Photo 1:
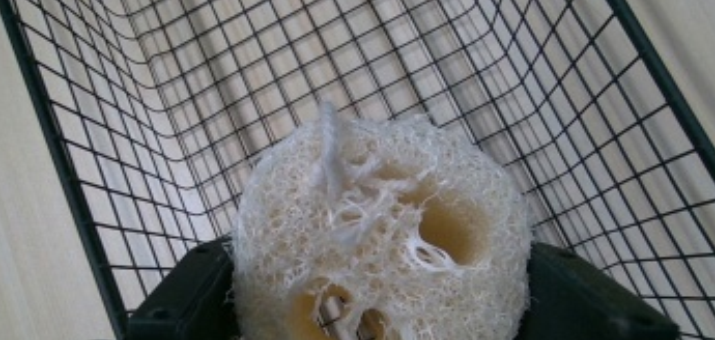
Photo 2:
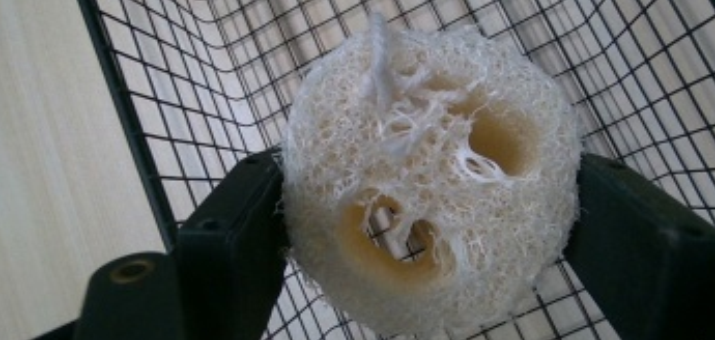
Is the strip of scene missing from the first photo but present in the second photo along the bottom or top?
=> Bottom.
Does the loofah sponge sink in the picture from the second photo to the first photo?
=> Yes.
